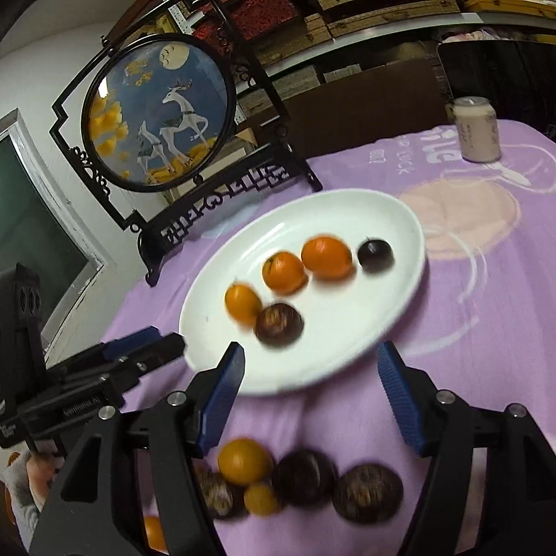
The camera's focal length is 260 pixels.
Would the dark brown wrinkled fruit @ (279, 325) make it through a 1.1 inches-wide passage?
Nope
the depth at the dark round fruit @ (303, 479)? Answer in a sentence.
The dark round fruit @ (303, 479) sits about 4.5 inches away.
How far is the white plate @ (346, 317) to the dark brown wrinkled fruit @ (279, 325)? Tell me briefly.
approx 2.1 inches
